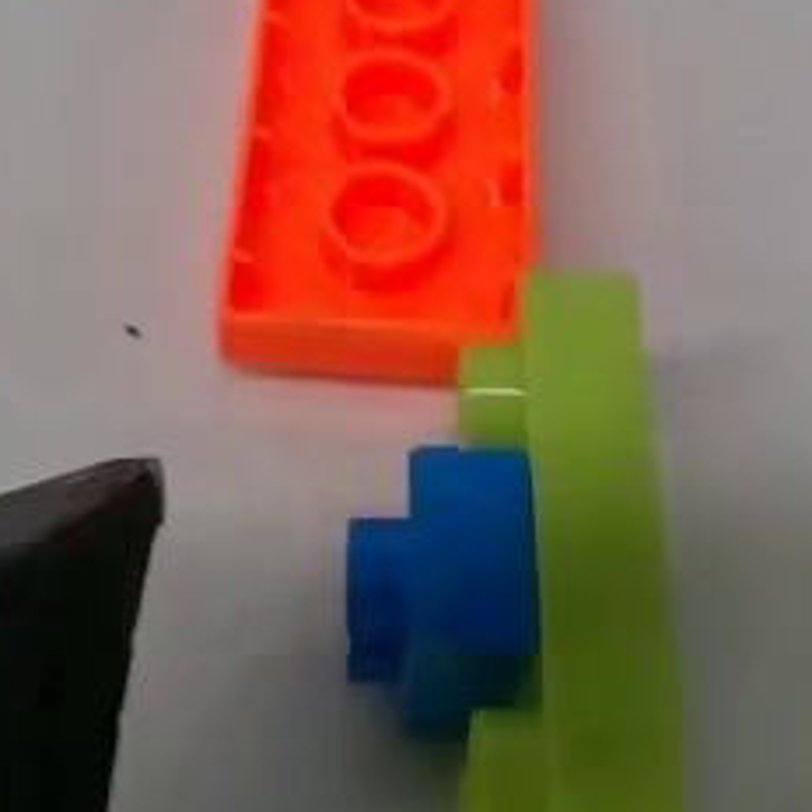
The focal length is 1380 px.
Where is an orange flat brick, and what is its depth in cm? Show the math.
Location: (379, 127)
Opposite edges: (244, 116), (536, 147)
Size in pixels = sqrt((536 - 244)^2 + (147 - 116)^2) = 294 px
Actual size ≈ 3.3 cm
Distance = focal length * actual size / size in pixels = 1380 * 3.3 / 294 = 15.5 cm
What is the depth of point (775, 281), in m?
0.161
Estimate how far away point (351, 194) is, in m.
0.148
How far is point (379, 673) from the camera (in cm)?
12.5
